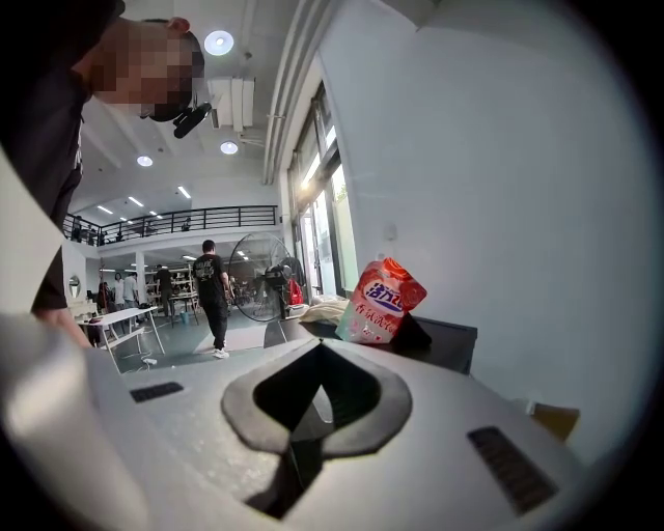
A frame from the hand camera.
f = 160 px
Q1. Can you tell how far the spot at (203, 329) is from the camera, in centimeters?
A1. 304.6 centimeters.

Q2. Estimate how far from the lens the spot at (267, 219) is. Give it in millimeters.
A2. 5523 millimeters.

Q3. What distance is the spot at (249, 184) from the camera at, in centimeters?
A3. 516.7 centimeters.

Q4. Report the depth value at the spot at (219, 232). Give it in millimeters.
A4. 5007 millimeters.

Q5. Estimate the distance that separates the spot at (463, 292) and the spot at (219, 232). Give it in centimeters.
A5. 640.2 centimeters.

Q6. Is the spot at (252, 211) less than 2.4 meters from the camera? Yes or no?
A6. No.

